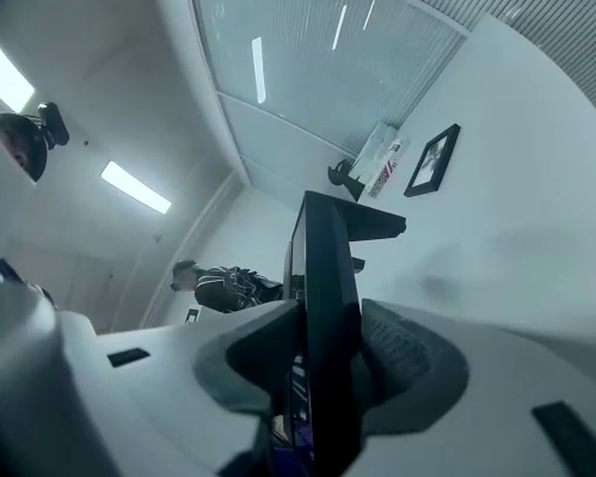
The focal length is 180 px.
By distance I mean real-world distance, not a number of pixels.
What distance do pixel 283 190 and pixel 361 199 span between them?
2.158 meters

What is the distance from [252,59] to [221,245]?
3182 mm

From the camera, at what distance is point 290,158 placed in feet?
6.193

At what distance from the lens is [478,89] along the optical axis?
173 millimetres

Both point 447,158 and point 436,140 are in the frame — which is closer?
point 447,158

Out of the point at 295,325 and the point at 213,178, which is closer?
the point at 295,325

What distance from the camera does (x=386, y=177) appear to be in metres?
0.602

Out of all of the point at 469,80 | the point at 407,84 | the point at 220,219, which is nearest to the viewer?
the point at 469,80

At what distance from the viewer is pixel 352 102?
2.844ft

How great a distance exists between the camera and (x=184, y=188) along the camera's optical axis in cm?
268.2

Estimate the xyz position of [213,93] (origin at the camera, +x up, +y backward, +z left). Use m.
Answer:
(1.385, -1.419, 0.909)

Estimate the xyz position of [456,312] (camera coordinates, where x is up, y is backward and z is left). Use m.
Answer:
(-0.077, -0.128, -0.146)

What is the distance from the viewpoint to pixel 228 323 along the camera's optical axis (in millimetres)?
79

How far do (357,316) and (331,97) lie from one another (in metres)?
1.242

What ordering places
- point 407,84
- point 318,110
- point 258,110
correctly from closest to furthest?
point 407,84 < point 318,110 < point 258,110

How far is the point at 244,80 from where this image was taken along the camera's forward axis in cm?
112.7

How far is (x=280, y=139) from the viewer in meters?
1.646

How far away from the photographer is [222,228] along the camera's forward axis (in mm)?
3591

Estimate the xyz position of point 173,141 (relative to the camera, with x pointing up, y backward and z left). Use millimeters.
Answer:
(1207, -2015, 1703)

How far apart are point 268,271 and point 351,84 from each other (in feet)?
10.346

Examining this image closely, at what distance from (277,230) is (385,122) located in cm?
285.6

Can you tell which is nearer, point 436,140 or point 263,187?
point 436,140

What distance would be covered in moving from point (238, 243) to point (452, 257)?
3623mm
